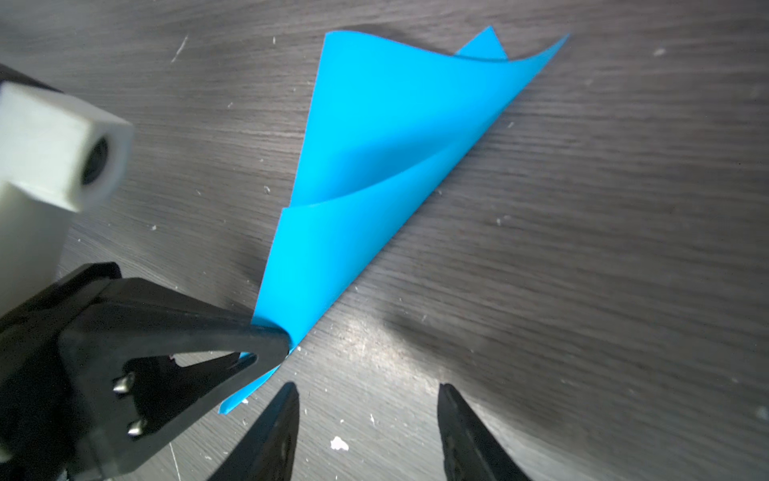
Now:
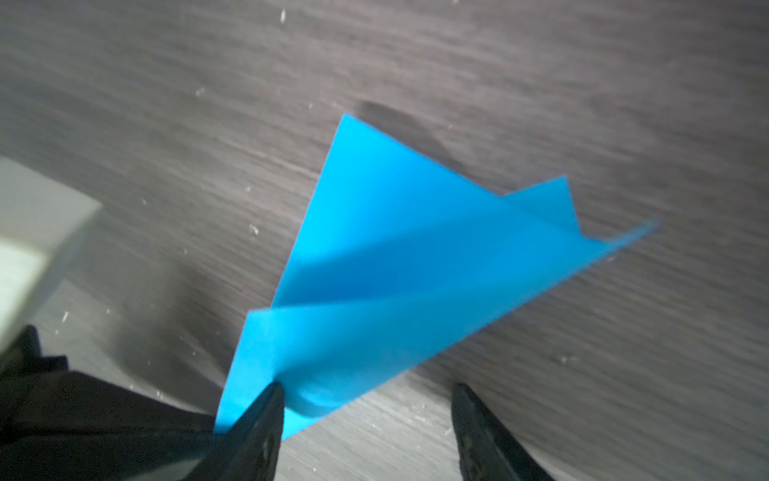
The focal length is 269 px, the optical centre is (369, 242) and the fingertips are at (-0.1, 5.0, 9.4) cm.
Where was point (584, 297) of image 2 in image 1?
[499, 162]
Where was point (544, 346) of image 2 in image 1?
[480, 214]
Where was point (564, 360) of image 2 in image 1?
[499, 221]
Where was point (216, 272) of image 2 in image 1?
[244, 231]
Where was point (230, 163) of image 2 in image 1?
[248, 146]
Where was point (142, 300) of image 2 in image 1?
[197, 270]
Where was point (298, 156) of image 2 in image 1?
[290, 125]
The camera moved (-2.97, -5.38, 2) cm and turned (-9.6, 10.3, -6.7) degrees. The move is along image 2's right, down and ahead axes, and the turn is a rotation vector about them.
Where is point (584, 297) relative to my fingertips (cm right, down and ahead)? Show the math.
Same point in image 1: (499, 162)
Lens distortion: small
Without the rotation = (499, 162) rotated by (9.6, -10.3, 6.7) degrees = (460, 131)
Shift in y = 131 - 297 = -166 px
Pixels from centre = 131 - 242 = -111 px
Depth = (focal length * move down - pixels from centre * move ahead) / shift = (269 * (-5.38) - (-111) * 2) / (-166) = (-1447.22 - (-222)) / (-166) = -1225.22 / (-166) = 7.4 cm
Right of the camera = (x - centre x) * depth / focal length = (584 - 369) * 7.4 / 269 = 5.9 cm
Down from the camera = (y - centre y) * depth / focal length = (297 - 242) * 7.4 / 269 = 1.5 cm
From the fingertips = (right, down, depth) - fingertips = (5.9, 1.5, 7.4) - (-0.1, 5.0, 9.4) = (6.0, -3.5, -2.0) cm
Is that point where the fingertips would close? no
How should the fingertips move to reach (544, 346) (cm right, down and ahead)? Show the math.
Same point in image 1: (480, 214)
Lens distortion: small
Without the rotation = (480, 214) rotated by (9.6, -10.3, 6.7) degrees = (434, 180)
Shift in y = 180 - 346 = -166 px
Pixels from centre = 180 - 242 = -62 px
Depth = (focal length * move down - pixels from centre * move ahead) / shift = (269 * (-5.38) - (-62) * 2) / (-166) = (-1447.22 - (-124)) / (-166) = -1323.22 / (-166) = 8.0 cm
Right of the camera ≈ 5.2 cm
Down from the camera ≈ 2.9 cm
From the fingertips = (right, down, depth) - fingertips = (5.2, 2.9, 8.0) - (-0.1, 5.0, 9.4) = (5.3, -2.1, -1.4) cm
Is that point where the fingertips would close? no
